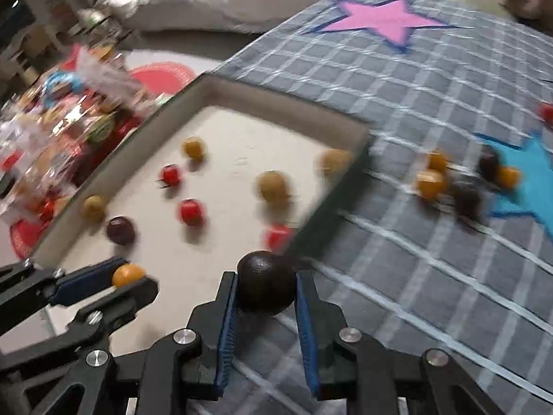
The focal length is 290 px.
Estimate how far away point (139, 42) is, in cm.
220.5
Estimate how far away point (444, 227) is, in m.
0.18
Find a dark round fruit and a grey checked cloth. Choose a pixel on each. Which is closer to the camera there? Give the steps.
Dark round fruit: pixel (265, 276), depth ≈ 10.9 cm
Grey checked cloth: pixel (481, 304), depth ≈ 14.2 cm
Depths: 10.9 < 14.2
Closer: dark round fruit
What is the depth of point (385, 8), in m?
0.36
